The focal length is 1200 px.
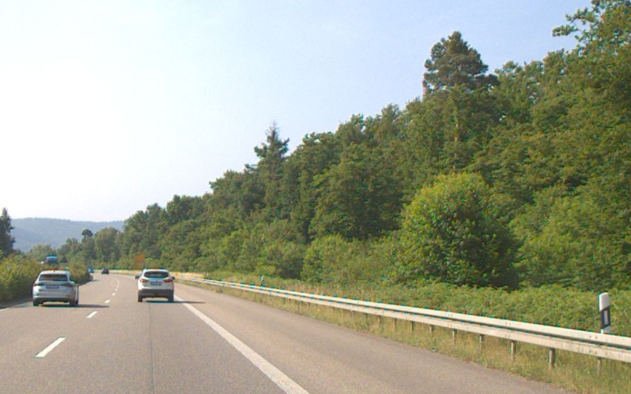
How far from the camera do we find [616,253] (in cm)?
4465

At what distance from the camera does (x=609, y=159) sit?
44.0 m

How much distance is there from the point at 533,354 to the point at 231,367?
15.7 ft

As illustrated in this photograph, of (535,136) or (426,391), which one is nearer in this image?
(426,391)

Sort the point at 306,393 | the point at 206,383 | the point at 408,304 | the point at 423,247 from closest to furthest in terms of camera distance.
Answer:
the point at 306,393 → the point at 206,383 → the point at 408,304 → the point at 423,247

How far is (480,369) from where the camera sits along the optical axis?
19801 mm

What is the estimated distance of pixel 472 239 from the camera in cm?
3879

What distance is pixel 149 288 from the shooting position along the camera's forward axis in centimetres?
5759

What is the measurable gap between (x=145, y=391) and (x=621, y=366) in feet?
20.2

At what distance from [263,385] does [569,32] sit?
3475cm

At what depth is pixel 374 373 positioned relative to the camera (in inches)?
742

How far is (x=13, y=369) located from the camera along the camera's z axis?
18.3 metres

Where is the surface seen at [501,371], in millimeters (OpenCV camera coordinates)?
(2984, 2691, 19671)

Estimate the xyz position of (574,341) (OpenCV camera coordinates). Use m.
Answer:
(3.72, 2.01, 17.83)

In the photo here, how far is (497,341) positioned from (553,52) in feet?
85.3

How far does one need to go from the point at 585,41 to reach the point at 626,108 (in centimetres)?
277

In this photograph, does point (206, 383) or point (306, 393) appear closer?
point (306, 393)

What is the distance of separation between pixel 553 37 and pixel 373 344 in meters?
25.4

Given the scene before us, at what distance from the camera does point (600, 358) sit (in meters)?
16.4

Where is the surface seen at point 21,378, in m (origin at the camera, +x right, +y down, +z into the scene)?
(-4.26, 2.50, 17.00)

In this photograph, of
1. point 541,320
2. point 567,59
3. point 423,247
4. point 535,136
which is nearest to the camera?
point 541,320

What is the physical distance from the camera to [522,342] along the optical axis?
73.7 ft

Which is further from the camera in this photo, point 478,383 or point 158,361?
point 158,361
